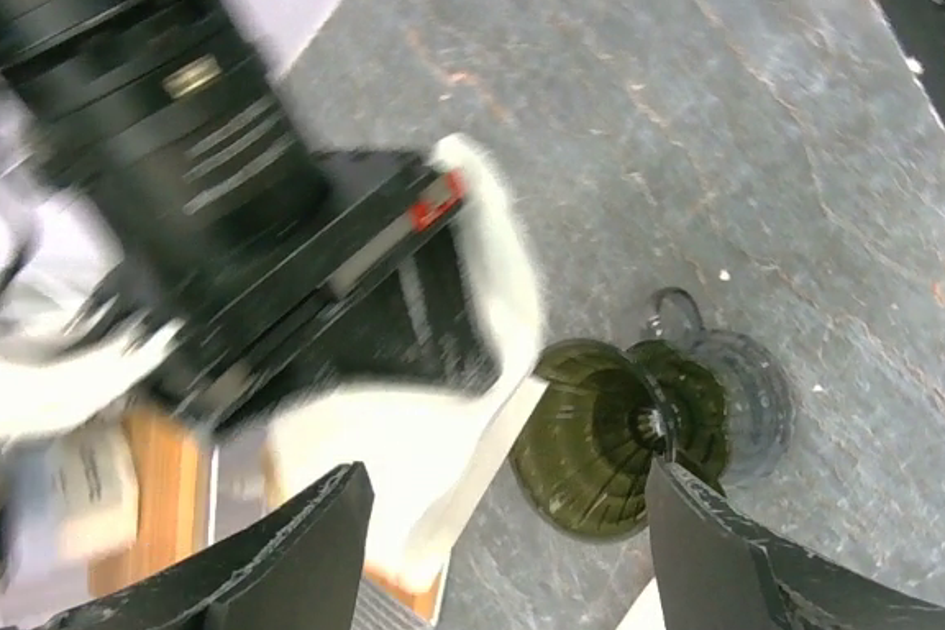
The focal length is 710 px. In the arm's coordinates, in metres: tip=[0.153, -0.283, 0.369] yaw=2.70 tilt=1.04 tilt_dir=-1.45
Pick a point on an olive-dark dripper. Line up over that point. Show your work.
Olive-dark dripper: pixel (684, 397)
Spot straight below the gripper: (917, 394)
Offset right in the image ≈ -0.084 m
Offset up in the image ≈ 0.000 m
Image right, in the arm's axes = (cos(yaw), sin(yaw)) = (cos(2.70), sin(2.70)) = (-0.904, 0.427)
Image up, in the arm's axes = (-sin(yaw), cos(yaw)) = (-0.427, -0.904)
Move = offset right * image right + offset up * image up = -0.084 * (-0.904, 0.427) + 0.000 * (-0.427, -0.904) = (0.076, -0.036) m
Goal = tip + move = (0.153, -0.283) + (0.076, -0.036) = (0.229, -0.319) m
Length of the move = sqrt(0.076^2 + (-0.036)^2) = 0.084 m
Lined up before moving (within 0.02 m)? 0.084 >= 0.02, so no
